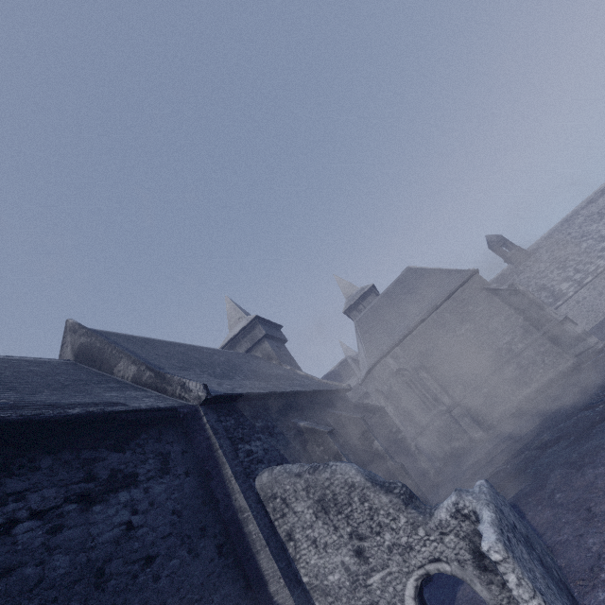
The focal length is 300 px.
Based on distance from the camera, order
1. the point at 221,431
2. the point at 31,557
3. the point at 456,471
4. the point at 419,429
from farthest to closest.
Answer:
the point at 419,429 → the point at 456,471 → the point at 221,431 → the point at 31,557

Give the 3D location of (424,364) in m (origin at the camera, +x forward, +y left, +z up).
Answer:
(21.08, -8.53, -4.31)

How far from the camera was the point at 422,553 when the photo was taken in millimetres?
5621

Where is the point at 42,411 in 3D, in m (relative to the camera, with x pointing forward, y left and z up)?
(5.12, 4.41, -1.85)

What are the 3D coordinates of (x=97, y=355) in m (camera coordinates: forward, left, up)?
(10.55, 7.14, -1.86)

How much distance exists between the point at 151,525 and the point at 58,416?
274cm

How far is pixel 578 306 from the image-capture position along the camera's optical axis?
86.2 feet

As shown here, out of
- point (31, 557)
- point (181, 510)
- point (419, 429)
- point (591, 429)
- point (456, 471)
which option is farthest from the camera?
point (419, 429)

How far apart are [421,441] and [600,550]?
593 inches

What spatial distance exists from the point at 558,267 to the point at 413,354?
20.2m

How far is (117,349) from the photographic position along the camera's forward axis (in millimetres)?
10094

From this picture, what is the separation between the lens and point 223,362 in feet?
50.0

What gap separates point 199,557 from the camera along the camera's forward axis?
5.99 m

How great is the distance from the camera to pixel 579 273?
89.8ft

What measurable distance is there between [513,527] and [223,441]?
6.27 metres

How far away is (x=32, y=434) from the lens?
5.29m

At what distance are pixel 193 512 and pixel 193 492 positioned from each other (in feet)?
1.40

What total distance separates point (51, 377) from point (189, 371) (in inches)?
157

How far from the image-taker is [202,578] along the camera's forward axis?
227 inches

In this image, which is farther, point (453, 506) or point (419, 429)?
point (419, 429)

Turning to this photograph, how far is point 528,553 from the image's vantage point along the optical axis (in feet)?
15.5

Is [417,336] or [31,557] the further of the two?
[417,336]

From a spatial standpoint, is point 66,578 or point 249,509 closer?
point 66,578
